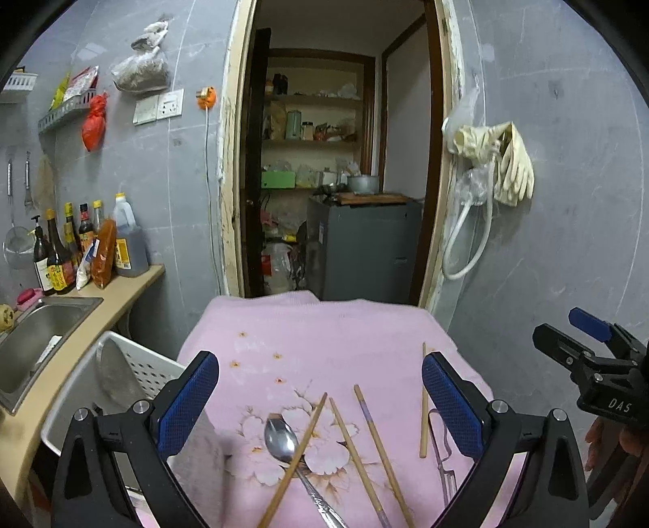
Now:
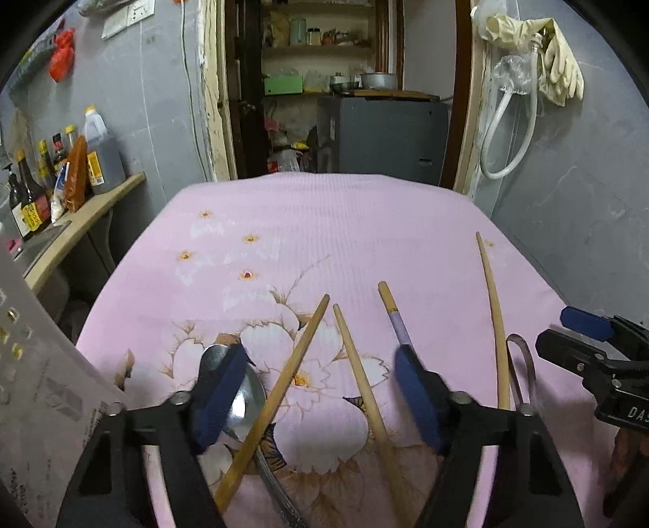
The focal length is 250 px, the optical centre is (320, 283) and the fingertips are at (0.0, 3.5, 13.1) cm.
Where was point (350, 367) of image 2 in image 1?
[339, 428]
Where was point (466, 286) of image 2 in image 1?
[410, 380]
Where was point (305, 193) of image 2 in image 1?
[309, 321]
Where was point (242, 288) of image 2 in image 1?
[277, 388]
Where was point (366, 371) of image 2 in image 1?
[348, 430]
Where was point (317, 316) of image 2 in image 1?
[321, 404]
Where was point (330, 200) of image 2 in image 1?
[327, 327]
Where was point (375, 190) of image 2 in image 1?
[356, 316]
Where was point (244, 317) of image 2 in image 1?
[281, 404]
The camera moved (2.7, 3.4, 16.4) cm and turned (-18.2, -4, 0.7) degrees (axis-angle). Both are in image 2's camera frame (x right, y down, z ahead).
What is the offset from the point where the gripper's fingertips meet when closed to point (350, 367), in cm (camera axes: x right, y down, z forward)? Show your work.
Match in image 1: (339, 428)
Lens distortion: too large to triangulate
Depth ≈ 14.7 cm
Right of the camera ≈ 1.8 cm
Down from the camera ≈ 5.1 cm
Offset = (right, down, depth) − fingertips = (1.8, 5.1, 14.7) − (0.0, 3.5, 13.1) = (1.8, 1.6, 1.6) cm
Is that point where the fingertips would close? no
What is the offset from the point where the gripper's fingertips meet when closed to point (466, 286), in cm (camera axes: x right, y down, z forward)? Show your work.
Match in image 1: (410, 380)
Lens distortion: too large to triangulate
Depth ≈ 19.8 cm
Right of the camera ≈ 13.2 cm
Down from the camera ≈ 0.3 cm
Offset = (right, down, depth) − fingertips = (13.2, 0.3, 19.8) − (0.0, 3.5, 13.1) = (13.2, -3.2, 6.7) cm
Is that point where the fingertips would close? no
